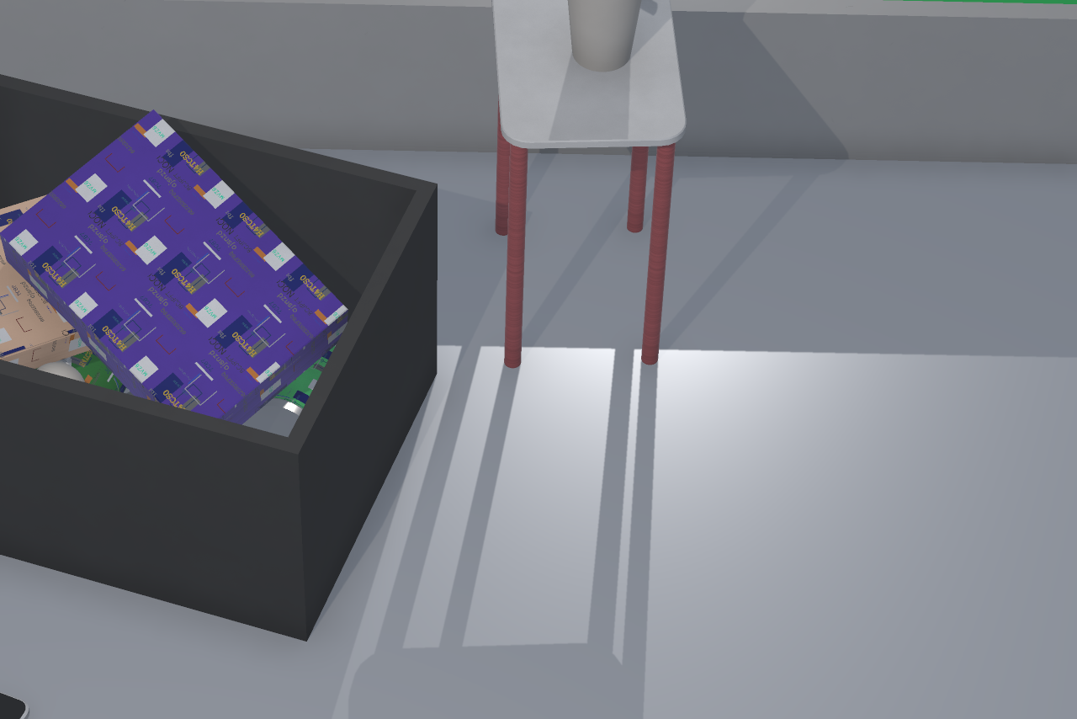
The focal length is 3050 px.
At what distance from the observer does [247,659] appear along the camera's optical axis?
7.715 feet

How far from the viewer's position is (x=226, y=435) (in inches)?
87.22

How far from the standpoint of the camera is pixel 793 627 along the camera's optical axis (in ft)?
7.831

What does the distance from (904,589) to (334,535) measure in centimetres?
45.3

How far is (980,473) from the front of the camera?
2.501 metres

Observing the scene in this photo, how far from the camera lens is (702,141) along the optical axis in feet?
9.001

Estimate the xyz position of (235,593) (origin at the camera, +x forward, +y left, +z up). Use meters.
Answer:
(2.351, 0.234, -0.180)

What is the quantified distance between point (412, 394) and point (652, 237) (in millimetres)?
235

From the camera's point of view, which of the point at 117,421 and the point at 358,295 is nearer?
the point at 117,421

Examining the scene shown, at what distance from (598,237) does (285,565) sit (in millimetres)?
516

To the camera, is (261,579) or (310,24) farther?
(310,24)

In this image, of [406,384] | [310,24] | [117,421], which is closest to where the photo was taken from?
[117,421]

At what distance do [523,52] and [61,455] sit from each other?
489 mm

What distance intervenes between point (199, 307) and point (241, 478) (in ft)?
0.467

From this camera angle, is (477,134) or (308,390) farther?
(477,134)

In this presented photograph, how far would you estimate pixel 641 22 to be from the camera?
246.1cm

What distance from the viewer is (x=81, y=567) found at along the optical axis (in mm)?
2392

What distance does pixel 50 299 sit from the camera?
233.0 centimetres

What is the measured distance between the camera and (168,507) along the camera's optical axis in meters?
2.299

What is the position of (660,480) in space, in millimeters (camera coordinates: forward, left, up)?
(2487, -100, -98)

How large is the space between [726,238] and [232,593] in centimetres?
59.2

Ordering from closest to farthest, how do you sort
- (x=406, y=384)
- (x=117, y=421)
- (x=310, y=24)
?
(x=117, y=421) → (x=406, y=384) → (x=310, y=24)

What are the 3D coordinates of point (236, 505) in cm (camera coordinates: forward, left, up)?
(227.1, 22.4, -10.9)
